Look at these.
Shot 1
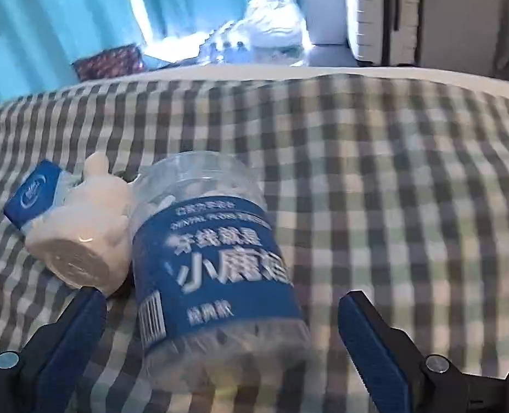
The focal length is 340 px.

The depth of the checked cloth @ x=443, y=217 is 14.8 cm.
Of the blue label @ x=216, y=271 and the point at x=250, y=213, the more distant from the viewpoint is the point at x=250, y=213.
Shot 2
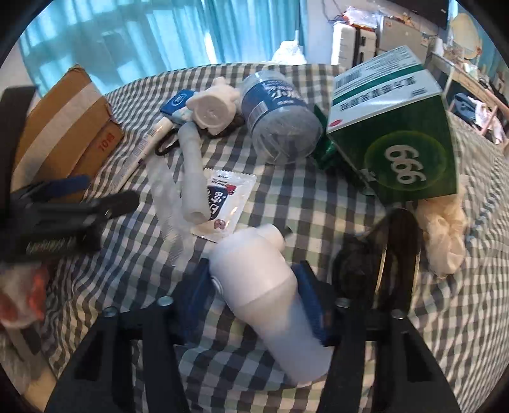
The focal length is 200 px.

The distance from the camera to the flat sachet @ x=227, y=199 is 15.8 cm.
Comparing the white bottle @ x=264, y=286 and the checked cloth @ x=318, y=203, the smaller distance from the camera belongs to the white bottle.
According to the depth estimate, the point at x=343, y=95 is 10.4 cm from the camera.
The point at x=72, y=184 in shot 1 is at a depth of 19.0 cm.
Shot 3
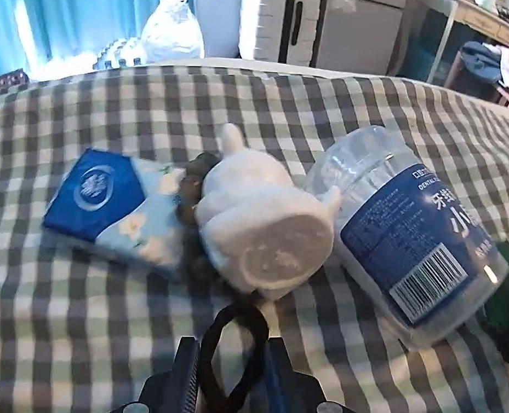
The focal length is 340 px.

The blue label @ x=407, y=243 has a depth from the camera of 11.5 cm.
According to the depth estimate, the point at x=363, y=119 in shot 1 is 18.1 cm from the camera.
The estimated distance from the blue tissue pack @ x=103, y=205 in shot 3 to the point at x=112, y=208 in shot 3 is 0.5 cm.
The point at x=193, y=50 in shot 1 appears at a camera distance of 171.6 cm.
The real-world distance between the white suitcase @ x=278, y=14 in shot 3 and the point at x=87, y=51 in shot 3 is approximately 109.5 cm.
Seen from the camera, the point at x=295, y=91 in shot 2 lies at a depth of 15.0 cm.
